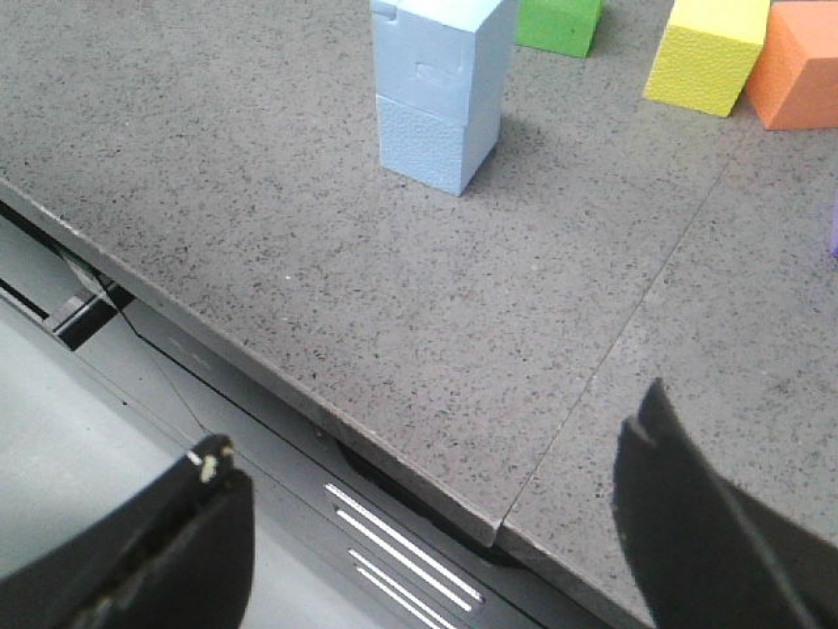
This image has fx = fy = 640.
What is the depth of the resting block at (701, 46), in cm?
40.4
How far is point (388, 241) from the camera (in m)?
0.40
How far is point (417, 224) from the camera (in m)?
0.41
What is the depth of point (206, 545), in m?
0.10
